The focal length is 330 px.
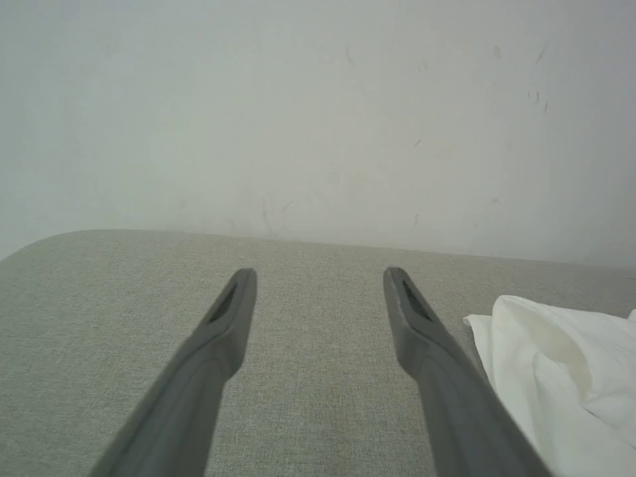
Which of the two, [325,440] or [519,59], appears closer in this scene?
[325,440]

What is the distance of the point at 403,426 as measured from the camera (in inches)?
8.11

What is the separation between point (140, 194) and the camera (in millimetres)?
578

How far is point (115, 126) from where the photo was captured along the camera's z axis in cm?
52.1

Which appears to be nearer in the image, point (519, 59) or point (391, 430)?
point (391, 430)

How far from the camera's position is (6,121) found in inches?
20.33

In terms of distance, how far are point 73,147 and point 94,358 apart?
43.6 centimetres

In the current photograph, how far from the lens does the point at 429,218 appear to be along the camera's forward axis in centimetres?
56.1

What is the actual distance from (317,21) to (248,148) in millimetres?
211

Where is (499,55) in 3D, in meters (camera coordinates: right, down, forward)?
(0.258, -0.261, 0.439)

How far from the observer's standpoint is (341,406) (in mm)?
220

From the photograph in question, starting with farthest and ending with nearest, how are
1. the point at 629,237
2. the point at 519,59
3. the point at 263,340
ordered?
the point at 629,237
the point at 519,59
the point at 263,340

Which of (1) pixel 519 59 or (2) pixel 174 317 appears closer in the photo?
(2) pixel 174 317

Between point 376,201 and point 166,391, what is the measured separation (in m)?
0.51

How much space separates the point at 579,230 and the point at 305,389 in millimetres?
588

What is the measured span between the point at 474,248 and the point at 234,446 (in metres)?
0.52

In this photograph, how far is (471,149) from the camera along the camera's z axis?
501 mm

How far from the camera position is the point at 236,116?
0.51m

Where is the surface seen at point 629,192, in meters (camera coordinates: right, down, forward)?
(0.534, -0.078, 0.515)

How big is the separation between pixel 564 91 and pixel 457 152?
0.575 feet

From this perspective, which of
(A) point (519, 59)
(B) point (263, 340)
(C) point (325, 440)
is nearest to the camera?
(C) point (325, 440)

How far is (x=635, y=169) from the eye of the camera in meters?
0.50

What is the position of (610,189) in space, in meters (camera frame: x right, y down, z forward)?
(0.496, -0.083, 0.514)
